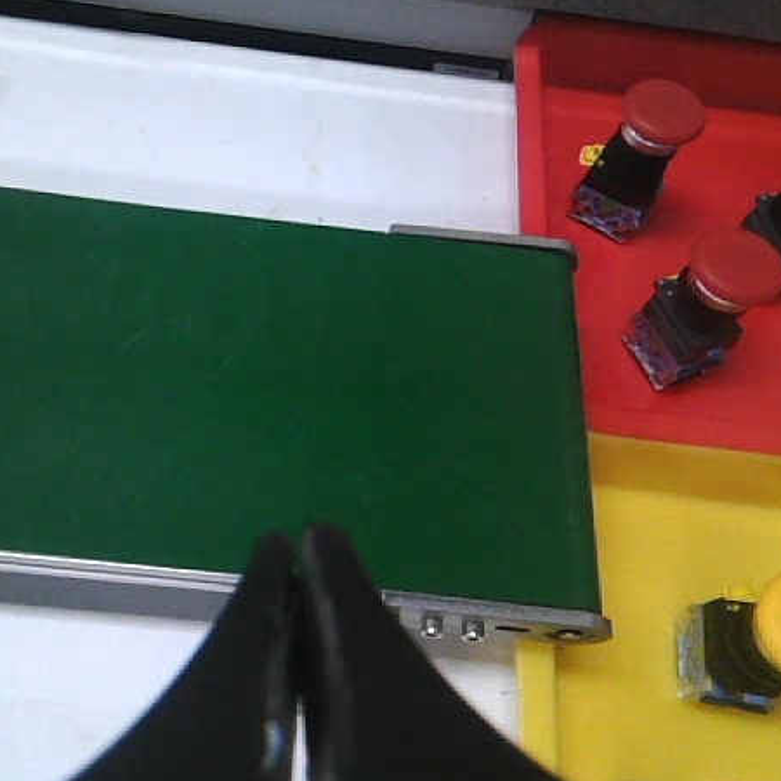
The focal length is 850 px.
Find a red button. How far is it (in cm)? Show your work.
Position in the image: (662, 110)
Edge pixels: (623, 112), (703, 112)
Size in pixels = 703 − 623 = 80 px
True size ≈ 3.5 cm
Depth = focal length × true size ÷ size in pixels = 850 × 3.5 ÷ 80 = 37.2 cm
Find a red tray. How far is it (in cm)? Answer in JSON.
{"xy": [778, 101], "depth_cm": 48.8}
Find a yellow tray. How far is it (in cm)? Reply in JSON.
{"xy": [696, 523], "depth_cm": 37.2}
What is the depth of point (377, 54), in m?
0.503
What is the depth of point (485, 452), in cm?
30.9
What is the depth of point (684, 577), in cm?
36.0
